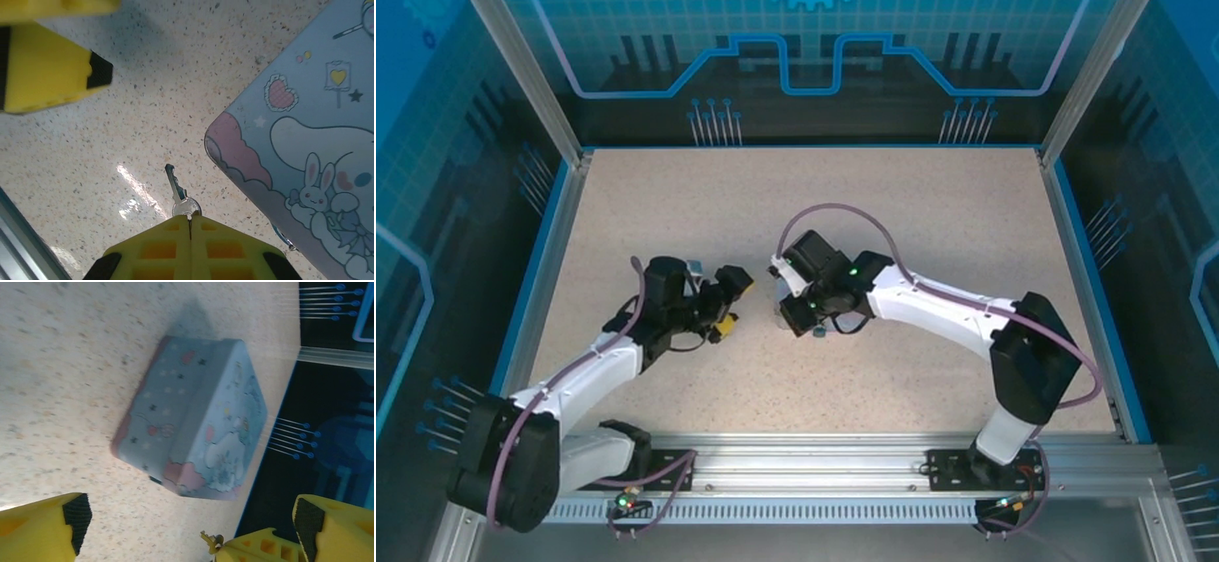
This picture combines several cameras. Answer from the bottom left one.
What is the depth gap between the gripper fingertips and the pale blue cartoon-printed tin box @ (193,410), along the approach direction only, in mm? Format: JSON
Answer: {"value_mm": 85}
